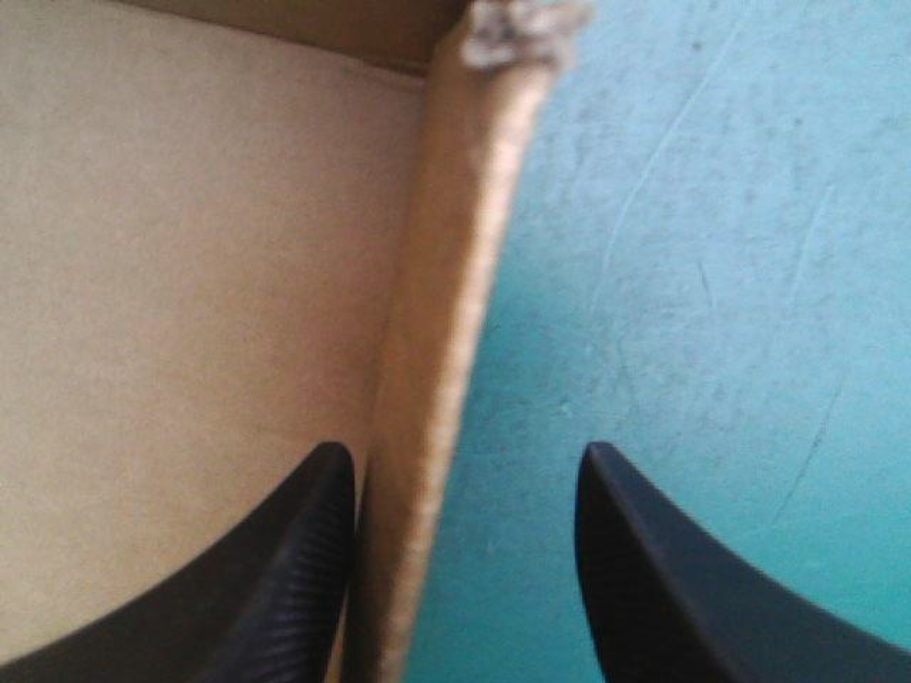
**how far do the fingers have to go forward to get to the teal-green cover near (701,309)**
2.5 inches.

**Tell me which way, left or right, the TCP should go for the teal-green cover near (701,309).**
Right.

